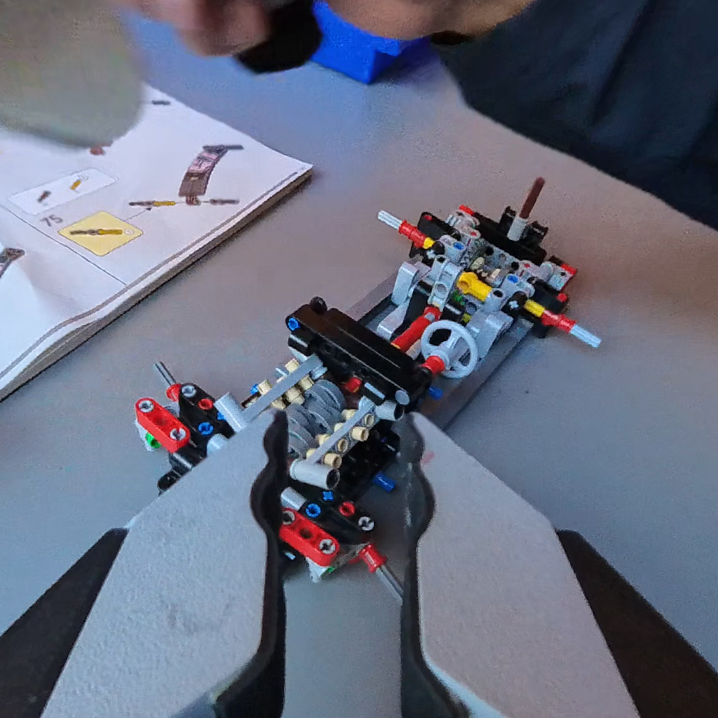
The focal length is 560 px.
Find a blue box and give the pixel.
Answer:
(359, 47)

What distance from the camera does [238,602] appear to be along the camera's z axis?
2.93 inches

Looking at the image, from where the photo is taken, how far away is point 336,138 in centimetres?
40.9

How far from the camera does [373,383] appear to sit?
195 millimetres

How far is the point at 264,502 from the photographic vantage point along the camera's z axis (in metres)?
0.099

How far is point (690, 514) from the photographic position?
0.243 m

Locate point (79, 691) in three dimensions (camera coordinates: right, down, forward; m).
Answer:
(-0.034, 0.040, 0.060)

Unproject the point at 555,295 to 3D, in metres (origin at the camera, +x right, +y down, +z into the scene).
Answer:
(0.095, -0.026, 0.290)

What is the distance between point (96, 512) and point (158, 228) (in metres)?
0.161

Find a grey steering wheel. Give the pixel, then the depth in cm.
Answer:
(450, 347), 21.2 cm

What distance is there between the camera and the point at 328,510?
0.586 ft

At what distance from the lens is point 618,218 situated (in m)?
0.415

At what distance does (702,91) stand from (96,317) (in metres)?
0.233

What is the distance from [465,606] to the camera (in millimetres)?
74

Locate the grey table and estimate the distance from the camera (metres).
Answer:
(656, 453), 0.265 metres
